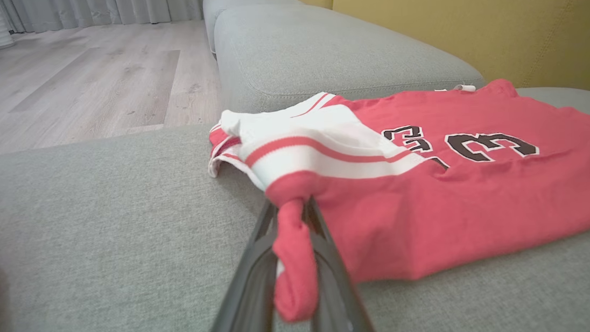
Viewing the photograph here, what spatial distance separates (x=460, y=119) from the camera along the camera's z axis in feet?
0.92

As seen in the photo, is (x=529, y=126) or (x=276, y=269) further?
(x=529, y=126)

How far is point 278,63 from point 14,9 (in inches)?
141.75

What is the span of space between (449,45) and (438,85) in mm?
288

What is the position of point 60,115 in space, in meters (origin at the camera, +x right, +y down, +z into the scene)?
(-1.018, -0.219, 1.097)

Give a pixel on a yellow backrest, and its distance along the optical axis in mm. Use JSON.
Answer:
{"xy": [457, 23], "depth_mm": 701}

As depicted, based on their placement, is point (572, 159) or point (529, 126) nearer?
point (572, 159)

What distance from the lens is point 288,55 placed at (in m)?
0.56

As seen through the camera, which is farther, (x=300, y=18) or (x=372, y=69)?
(x=300, y=18)

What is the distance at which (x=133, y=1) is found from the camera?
9.000 ft

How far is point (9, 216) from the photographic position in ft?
0.55

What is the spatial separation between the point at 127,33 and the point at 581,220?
3151 millimetres

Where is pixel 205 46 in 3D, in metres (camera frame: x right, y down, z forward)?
(-0.699, -0.937, 2.072)

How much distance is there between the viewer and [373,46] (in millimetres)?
608

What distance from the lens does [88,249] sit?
0.474ft

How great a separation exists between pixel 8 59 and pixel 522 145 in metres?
2.89

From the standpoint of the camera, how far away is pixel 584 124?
0.27m

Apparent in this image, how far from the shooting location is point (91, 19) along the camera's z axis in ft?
8.97
